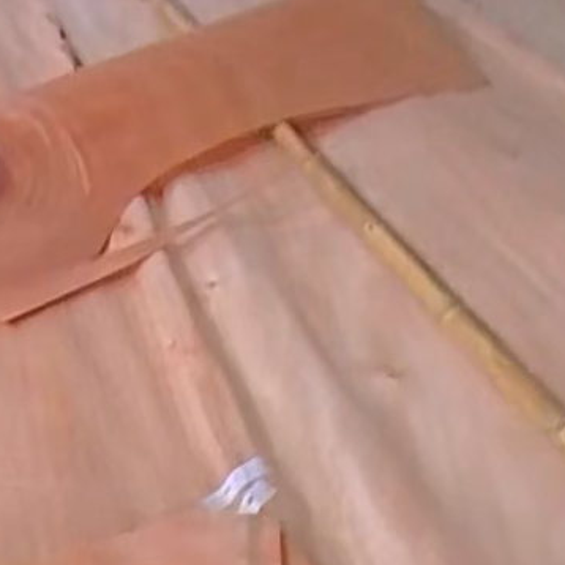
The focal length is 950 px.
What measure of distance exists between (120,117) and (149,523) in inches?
16.89

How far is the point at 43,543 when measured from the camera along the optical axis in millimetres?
510

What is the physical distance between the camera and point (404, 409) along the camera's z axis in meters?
0.61

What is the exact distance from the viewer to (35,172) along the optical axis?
2.487 ft

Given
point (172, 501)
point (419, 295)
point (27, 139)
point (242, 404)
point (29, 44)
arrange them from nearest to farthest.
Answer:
point (172, 501) → point (242, 404) → point (419, 295) → point (27, 139) → point (29, 44)

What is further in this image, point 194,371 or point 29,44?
point 29,44

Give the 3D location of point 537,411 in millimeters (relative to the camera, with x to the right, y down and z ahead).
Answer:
(159, 81, 600)

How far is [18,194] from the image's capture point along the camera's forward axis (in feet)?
2.40

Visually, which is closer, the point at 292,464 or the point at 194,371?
the point at 292,464

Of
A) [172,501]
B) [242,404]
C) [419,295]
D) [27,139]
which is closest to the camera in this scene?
[172,501]

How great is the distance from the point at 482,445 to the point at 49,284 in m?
0.32

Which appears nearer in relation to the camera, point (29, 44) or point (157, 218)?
point (157, 218)

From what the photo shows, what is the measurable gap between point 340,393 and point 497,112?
1.418 feet

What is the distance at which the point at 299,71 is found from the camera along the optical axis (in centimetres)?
90.7

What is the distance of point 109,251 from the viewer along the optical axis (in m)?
0.73

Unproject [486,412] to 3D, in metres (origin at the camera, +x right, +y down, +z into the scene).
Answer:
(0.129, 0.083, 0.605)

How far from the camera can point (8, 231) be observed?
2.325 feet

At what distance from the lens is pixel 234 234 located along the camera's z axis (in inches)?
29.35

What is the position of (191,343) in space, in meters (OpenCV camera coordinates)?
(-0.063, 0.042, 0.650)

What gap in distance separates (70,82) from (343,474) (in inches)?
18.34

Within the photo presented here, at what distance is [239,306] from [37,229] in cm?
16.9

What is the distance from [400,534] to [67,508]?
19.2 cm

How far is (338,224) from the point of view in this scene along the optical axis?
0.77m
